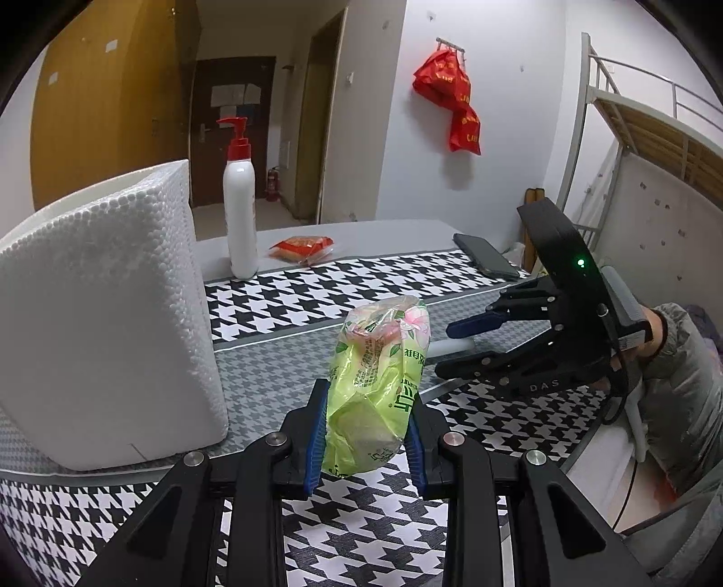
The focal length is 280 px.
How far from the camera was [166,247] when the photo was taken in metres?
0.085

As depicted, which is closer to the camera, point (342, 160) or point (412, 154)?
point (412, 154)

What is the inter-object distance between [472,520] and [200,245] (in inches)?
19.09

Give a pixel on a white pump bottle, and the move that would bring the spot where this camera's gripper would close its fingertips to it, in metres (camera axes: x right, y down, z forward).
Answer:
(241, 198), offset (-0.136, -0.163, 0.139)

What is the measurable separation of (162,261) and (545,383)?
0.219m

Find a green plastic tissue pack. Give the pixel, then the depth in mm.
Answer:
(380, 389), 101 mm

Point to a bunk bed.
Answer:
[655, 135]

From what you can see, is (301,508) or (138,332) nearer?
(138,332)

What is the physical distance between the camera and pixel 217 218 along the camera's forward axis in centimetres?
267.9

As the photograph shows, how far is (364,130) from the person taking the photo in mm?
1298

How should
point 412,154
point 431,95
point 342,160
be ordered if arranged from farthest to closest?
point 342,160
point 412,154
point 431,95

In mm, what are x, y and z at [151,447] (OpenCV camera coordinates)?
(-136, 85, 123)

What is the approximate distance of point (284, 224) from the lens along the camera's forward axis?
2.653 metres

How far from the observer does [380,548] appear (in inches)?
4.64

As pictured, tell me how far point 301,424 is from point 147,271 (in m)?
0.081

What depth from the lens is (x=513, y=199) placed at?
1.785m

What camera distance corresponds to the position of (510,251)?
6.336 feet

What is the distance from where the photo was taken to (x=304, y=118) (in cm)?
213.6

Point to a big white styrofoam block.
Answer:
[104,311]

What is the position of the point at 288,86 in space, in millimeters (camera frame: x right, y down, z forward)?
(-900, -2735, 2405)

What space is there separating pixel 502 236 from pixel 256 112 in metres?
3.224
